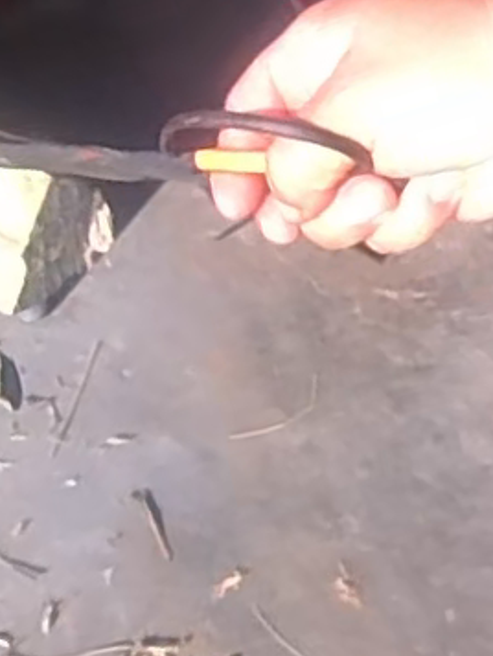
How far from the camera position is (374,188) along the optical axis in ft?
1.037

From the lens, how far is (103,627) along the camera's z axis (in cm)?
83.5

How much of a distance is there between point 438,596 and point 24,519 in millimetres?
369

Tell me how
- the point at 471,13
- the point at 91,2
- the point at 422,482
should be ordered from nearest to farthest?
the point at 471,13, the point at 422,482, the point at 91,2

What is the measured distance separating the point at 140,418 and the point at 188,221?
0.297 metres

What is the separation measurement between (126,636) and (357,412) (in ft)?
1.043

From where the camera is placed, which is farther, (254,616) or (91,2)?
(91,2)

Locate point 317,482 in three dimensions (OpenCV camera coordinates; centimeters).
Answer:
(6.5, 14.3, 94.6)

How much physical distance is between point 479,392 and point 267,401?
21.1 cm

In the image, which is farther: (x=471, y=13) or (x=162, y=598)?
(x=162, y=598)

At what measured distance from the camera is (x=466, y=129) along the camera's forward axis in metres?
0.294

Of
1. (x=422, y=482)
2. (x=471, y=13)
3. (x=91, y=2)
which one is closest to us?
(x=471, y=13)

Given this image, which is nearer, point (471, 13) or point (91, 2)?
point (471, 13)

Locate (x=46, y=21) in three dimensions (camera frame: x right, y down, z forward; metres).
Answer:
(-0.279, -0.427, 1.473)

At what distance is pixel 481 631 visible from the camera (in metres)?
0.855

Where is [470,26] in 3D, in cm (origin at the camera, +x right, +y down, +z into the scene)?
(6.2, -8.3, 29.1)

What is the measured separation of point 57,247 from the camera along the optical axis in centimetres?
64.1

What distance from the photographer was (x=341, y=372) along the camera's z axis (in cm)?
103.1

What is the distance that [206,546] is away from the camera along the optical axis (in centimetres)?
89.5

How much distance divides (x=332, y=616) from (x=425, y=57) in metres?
0.647

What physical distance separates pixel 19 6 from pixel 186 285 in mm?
582

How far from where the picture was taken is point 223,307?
3.641 ft

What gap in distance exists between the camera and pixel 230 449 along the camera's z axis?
0.968 meters
